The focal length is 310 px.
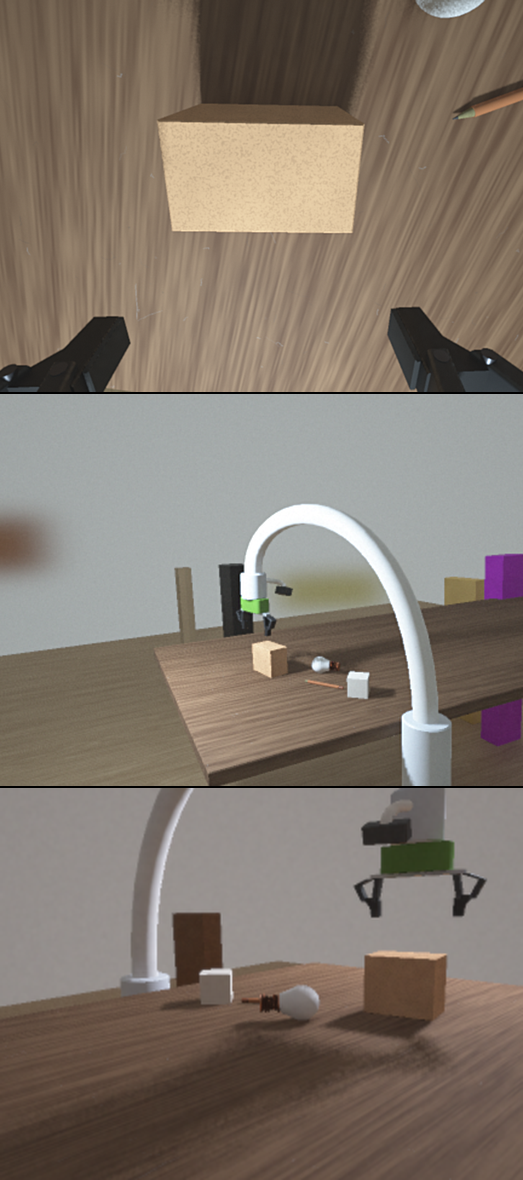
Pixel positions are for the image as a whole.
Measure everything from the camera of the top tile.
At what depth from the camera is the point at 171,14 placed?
19.7 cm

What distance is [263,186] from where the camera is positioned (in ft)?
0.49

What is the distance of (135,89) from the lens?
0.22 metres

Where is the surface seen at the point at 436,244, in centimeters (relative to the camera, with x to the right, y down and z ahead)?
(14.6, 4.1, 24.3)

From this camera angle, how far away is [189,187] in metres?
0.15

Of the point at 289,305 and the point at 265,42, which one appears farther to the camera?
the point at 289,305

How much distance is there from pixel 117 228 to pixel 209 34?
0.538ft

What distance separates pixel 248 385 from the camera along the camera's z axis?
1.043 ft

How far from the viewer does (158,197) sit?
0.24 metres

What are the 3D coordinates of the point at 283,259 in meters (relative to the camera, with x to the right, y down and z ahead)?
(0.019, 0.055, 0.259)

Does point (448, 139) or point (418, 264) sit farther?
point (418, 264)

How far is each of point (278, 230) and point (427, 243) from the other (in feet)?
0.51

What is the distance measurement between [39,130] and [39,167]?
0.03 m

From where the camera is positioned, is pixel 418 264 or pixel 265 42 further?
pixel 418 264

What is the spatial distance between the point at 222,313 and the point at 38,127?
0.668ft

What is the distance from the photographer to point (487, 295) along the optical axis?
0.847 ft

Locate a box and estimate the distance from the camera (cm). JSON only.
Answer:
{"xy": [261, 167], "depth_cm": 14.7}

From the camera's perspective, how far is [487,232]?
0.24m
